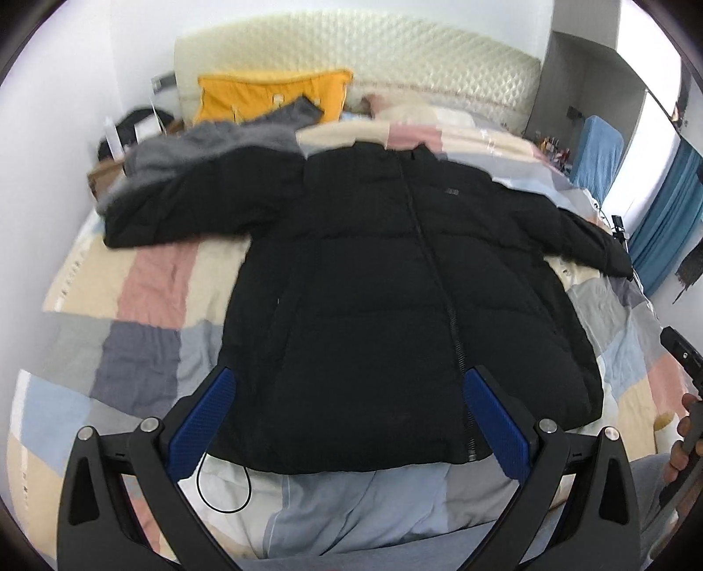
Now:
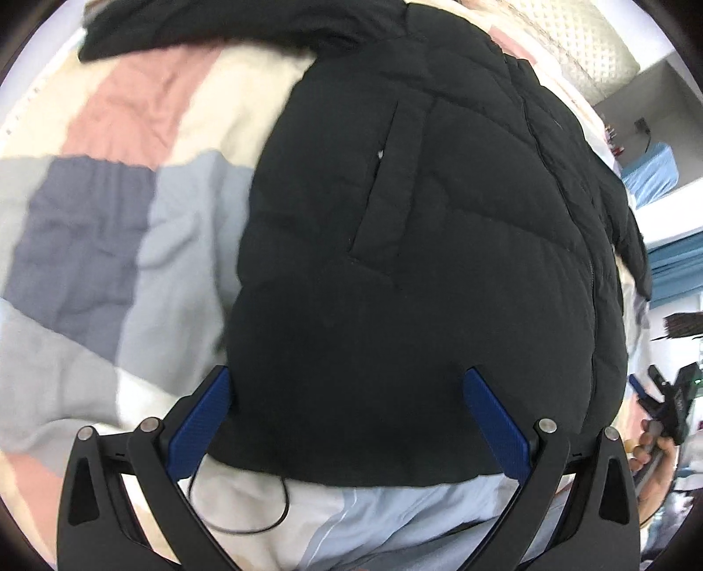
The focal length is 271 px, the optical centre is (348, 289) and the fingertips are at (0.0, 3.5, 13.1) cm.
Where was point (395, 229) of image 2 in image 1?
[282, 344]
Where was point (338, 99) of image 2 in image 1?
[258, 273]
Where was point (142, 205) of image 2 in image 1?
[175, 348]
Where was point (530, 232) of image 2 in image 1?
[385, 310]
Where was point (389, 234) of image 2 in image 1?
[279, 347]
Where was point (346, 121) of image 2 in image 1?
[262, 286]
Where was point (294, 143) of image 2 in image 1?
[235, 310]
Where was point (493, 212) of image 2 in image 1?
[353, 309]
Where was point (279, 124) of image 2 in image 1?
[232, 296]
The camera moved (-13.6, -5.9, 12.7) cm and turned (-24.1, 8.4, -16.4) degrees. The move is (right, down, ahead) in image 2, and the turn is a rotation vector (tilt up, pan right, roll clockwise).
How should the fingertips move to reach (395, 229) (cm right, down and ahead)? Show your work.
Same point in image 1: (282, 344)
Lens distortion: small
Corrected for the turn = (282, 344) rotated by (24.1, -8.4, 16.4) degrees = (239, 201)
Shift in x = 239 - 395 = -156 px
Pixels from centre = 239 - 348 = -109 px
Depth = (focal length * move right - pixels from centre * move ahead) / shift = (271 * (-13.6) - (-109) * 12.7) / (-156) = (-3685.6 - (-1384.3)) / (-156) = -2301.3 / (-156) = 14.8 cm
Right of the camera = (x - centre x) * depth / focal length = (395 - 348) * 14.8 / 271 = 2.6 cm
Down from the camera = (y - centre y) * depth / focal length = (229 - 289) * 14.8 / 271 = -3.3 cm
From the fingertips = (right, down, depth) - fingertips = (2.6, -3.3, 14.8) - (0.0, 3.5, 13.1) = (2.6, -6.8, 1.7) cm
Would closing now pinch that exact spot? no
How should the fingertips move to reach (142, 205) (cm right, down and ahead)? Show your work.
Same point in image 1: (175, 348)
Lens distortion: too large to triangulate
Estimated depth ≈ 15.1 cm
Right of the camera ≈ -15.4 cm
Down from the camera ≈ -6.3 cm
From the fingertips = (right, down, depth) - fingertips = (-15.4, -6.3, 15.1) - (0.0, 3.5, 13.1) = (-15.4, -9.8, 2.0) cm
Would closing now pinch that exact spot? no
